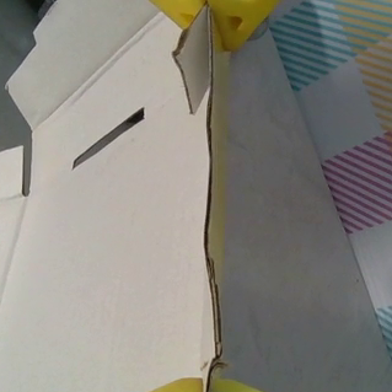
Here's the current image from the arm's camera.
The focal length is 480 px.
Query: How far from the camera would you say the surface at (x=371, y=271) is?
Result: I'd say 52.5 centimeters.
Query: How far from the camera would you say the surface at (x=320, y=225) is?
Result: I'd say 51.3 centimeters.
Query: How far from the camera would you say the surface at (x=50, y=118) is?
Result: I'd say 24.1 centimeters.
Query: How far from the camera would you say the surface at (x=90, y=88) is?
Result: I'd say 21.4 centimeters.
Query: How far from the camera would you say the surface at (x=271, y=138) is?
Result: I'd say 50.8 centimeters.
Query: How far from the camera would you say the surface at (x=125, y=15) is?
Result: I'd say 19.3 centimeters.
